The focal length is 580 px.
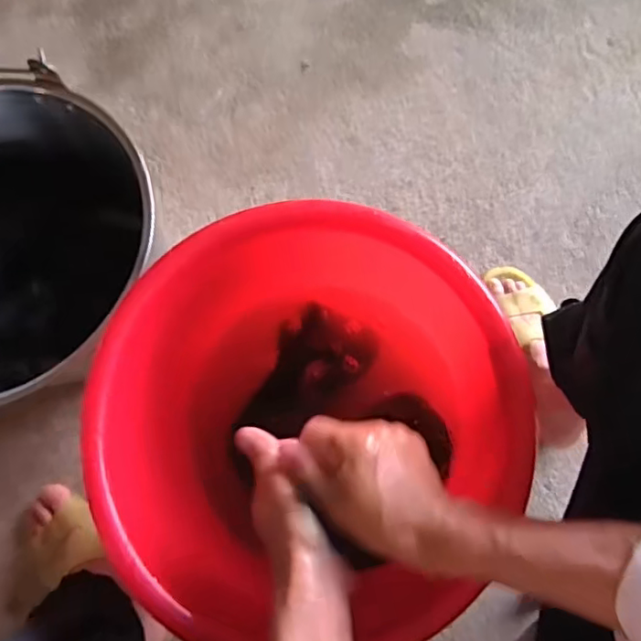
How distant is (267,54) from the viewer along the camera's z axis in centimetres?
91.8

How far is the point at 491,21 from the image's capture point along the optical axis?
0.891 metres

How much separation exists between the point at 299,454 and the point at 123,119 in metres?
0.699

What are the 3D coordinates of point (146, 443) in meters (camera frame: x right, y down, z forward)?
(-0.144, 0.103, 0.506)

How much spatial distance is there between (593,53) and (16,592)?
1131 mm

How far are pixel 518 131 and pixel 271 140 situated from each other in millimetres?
387

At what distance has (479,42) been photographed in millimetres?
889

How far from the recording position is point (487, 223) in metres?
0.841

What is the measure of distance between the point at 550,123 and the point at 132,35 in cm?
68.8

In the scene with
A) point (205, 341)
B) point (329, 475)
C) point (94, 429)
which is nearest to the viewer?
point (329, 475)

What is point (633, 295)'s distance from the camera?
0.366m

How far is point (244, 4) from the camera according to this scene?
938 mm

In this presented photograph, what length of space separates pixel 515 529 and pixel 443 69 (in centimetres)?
75.6

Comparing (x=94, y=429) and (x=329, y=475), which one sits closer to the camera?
(x=329, y=475)

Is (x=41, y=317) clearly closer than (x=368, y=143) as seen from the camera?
Yes

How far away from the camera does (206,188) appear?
34.65 inches

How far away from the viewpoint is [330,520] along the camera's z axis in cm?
40.2

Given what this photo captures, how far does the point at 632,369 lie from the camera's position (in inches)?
14.88

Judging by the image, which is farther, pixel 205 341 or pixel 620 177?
pixel 620 177

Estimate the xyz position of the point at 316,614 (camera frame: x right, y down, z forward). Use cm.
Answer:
(-0.1, 18.7, 38.2)

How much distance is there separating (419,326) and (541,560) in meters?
0.333

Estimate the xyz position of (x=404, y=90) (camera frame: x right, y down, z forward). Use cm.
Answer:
(13.5, -36.8, 89.0)

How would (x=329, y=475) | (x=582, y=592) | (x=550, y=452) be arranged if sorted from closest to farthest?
(x=582, y=592) → (x=329, y=475) → (x=550, y=452)
